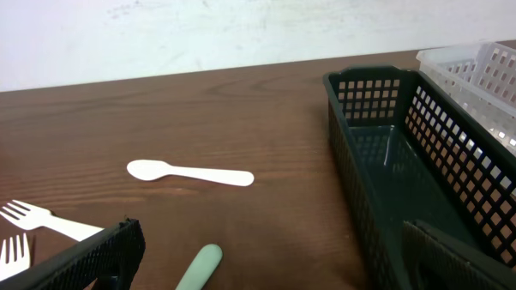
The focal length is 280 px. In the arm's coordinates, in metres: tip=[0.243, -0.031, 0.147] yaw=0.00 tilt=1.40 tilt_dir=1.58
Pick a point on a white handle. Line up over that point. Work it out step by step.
White handle: pixel (225, 177)
Where the gripper would land: below the picture
Offset right in the picture ≈ -0.058 m
Offset up in the picture ≈ 0.186 m
Picture right, in the arm's axes = (cos(yaw), sin(yaw)) = (cos(0.00), sin(0.00)) = (1.000, 0.000)
Picture up, in the arm's axes = (-sin(yaw), cos(yaw)) = (0.000, 1.000)
Move = offset right × picture right + offset up × picture up = -0.058 × (1.000, 0.000) + 0.186 × (0.000, 1.000) = (-0.058, 0.186) m
New position = tip + move = (0.243, -0.031) + (-0.058, 0.186) = (0.185, 0.155) m
Length of the move = √((-0.058)² + 0.186²) = 0.195 m
Lined up before the move (within 0.02 m)? 0.195 ≥ 0.02, so no
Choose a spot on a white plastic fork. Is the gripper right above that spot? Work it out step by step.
White plastic fork: pixel (35, 217)
Where the gripper would land: below the picture
Offset right in the picture ≈ -0.263 m
Offset up in the picture ≈ 0.134 m
Picture right, in the arm's axes = (cos(yaw), sin(yaw)) = (cos(0.00), sin(0.00)) = (1.000, 0.000)
Picture up, in the arm's axes = (-sin(yaw), cos(yaw)) = (0.000, 1.000)
Move = offset right × picture right + offset up × picture up = -0.263 × (1.000, 0.000) + 0.134 × (0.000, 1.000) = (-0.263, 0.134) m
New position = tip + move = (0.243, -0.031) + (-0.263, 0.134) = (-0.020, 0.103) m
Length of the move = √((-0.263)² + 0.134²) = 0.295 m
Lined up (within 0.02 m)? 0.295 ≥ 0.02, so no
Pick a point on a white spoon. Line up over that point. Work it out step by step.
White spoon: pixel (147, 170)
Where the gripper would land: below the picture
Offset right in the picture ≈ -0.161 m
Offset up in the picture ≈ 0.203 m
Picture right, in the arm's axes = (cos(yaw), sin(yaw)) = (cos(0.00), sin(0.00)) = (1.000, 0.000)
Picture up, in the arm's axes = (-sin(yaw), cos(yaw)) = (0.000, 1.000)
Move = offset right × picture right + offset up × picture up = -0.161 × (1.000, 0.000) + 0.203 × (0.000, 1.000) = (-0.161, 0.203) m
New position = tip + move = (0.243, -0.031) + (-0.161, 0.203) = (0.082, 0.172) m
Length of the move = √((-0.161)² + 0.203²) = 0.259 m
Lined up before the move (within 0.02 m)? 0.259 ≥ 0.02, so no
